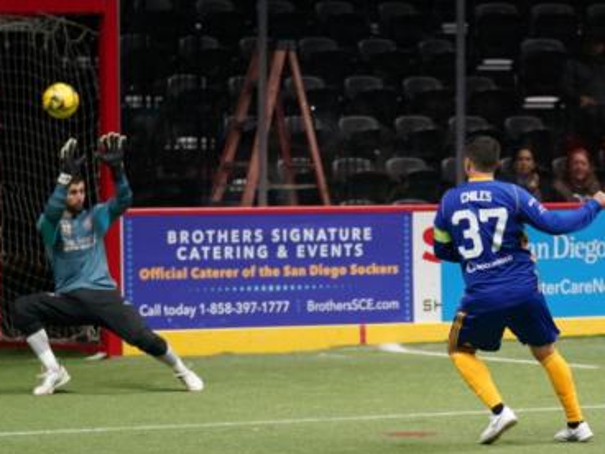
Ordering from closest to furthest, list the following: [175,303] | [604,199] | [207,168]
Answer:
1. [604,199]
2. [175,303]
3. [207,168]

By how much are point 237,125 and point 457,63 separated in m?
2.64

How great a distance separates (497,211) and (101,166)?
6.83 meters

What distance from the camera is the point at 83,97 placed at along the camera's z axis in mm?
17880

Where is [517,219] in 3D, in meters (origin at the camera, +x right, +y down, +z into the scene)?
(1.15, -0.04, 11.00)

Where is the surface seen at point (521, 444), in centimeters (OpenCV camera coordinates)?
(118, 117, 1105)

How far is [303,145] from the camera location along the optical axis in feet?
69.0

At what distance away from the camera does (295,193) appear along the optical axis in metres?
20.7

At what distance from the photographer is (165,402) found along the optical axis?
536 inches

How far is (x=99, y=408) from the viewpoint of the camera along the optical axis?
13252mm

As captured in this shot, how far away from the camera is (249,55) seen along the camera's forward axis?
21.2 metres

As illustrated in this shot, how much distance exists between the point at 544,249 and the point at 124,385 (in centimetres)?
484

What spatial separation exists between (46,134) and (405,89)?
5.41m

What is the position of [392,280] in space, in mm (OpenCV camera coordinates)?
(772, 461, 17705)

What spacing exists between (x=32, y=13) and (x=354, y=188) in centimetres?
529

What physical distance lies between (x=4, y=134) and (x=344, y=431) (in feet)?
23.4

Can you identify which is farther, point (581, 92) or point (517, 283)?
point (581, 92)

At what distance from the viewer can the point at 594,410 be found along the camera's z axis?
1281 centimetres

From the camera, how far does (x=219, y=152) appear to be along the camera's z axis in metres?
20.7

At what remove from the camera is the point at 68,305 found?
47.5ft

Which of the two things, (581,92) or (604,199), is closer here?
(604,199)

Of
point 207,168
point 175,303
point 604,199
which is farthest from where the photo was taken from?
point 207,168

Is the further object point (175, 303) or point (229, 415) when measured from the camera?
point (175, 303)
